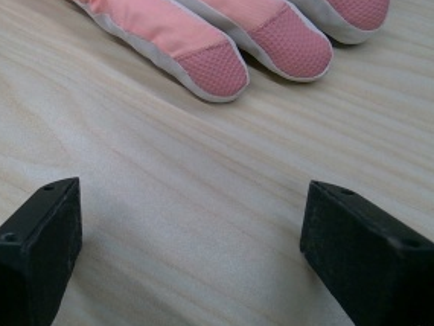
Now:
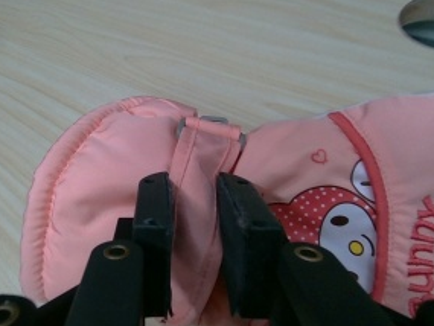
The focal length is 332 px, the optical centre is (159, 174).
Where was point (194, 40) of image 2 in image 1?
out of view
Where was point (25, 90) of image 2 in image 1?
out of view
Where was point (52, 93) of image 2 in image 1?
out of view
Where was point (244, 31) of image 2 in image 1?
out of view
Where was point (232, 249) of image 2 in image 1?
on the gripper
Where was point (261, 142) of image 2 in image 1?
out of view
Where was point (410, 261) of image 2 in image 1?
out of view
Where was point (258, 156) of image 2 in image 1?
out of view
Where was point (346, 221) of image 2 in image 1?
out of view
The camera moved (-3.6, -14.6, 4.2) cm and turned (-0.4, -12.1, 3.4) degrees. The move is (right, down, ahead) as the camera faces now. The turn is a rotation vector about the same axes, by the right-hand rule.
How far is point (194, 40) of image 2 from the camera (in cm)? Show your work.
Match in image 1: out of view, so can't triangulate
Estimated depth ≈ 21.3 cm
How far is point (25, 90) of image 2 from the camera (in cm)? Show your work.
Match in image 1: out of view, so can't triangulate
Estimated depth ≈ 22.4 cm
